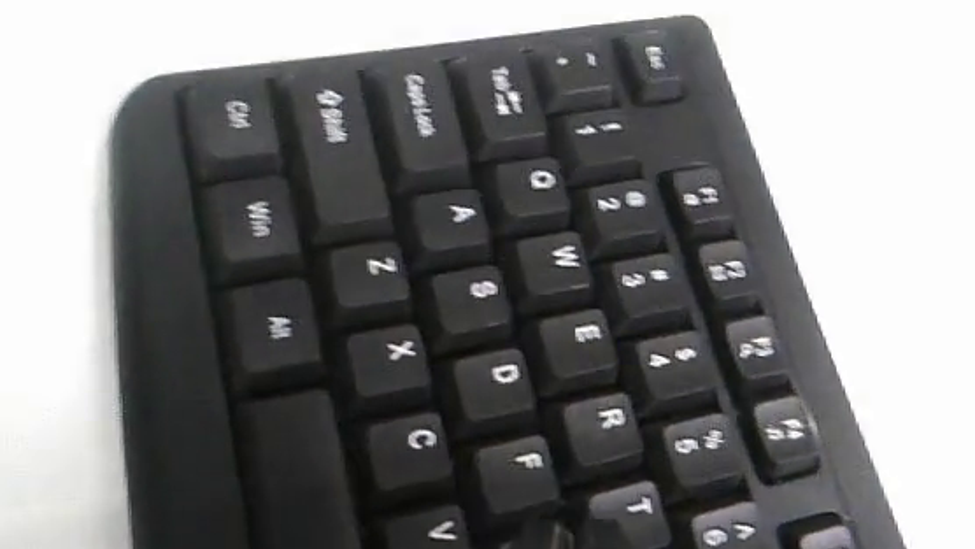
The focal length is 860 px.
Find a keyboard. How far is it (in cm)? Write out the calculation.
Position in the image: (449, 293)
Opposite edges: (132, 509), (857, 427)
Apparent size = sqrt((857 - 132)**2 + (509 - 427)**2) = 730 px
True size ~ 14.6 cm
Depth = focal length * true size / apparent size = 860 * 14.6 / 730 = 17.2 cm
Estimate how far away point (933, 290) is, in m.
0.224
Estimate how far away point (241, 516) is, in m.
0.159
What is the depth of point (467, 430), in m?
0.169
